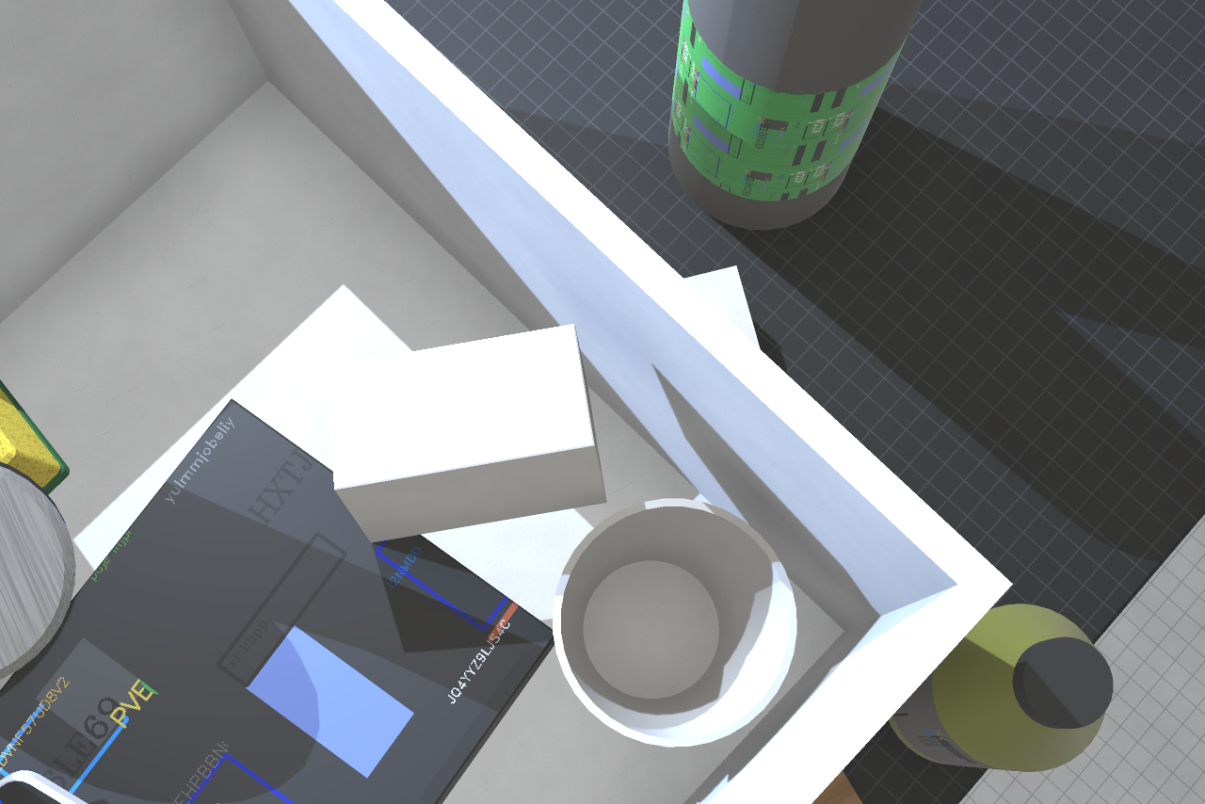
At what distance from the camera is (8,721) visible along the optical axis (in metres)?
0.548

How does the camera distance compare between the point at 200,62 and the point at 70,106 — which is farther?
the point at 200,62

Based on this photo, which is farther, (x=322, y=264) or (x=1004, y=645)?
(x=322, y=264)

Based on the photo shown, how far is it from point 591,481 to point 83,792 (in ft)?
0.709

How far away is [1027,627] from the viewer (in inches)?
21.03

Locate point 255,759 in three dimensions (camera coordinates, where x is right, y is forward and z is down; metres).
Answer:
(-0.127, 0.548, 0.131)

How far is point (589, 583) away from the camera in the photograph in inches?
23.92

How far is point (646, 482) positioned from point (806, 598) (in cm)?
8.8

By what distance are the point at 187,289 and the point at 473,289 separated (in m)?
0.134

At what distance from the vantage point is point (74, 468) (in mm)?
683

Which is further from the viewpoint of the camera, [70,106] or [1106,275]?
[1106,275]

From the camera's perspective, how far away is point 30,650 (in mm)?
548

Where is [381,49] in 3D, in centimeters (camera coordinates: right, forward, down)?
(-7.3, 49.7, -11.7)

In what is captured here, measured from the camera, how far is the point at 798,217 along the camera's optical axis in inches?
27.65

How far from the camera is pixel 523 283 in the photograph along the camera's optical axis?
62.0 centimetres

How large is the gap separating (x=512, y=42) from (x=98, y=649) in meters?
0.350

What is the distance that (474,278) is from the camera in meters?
0.702
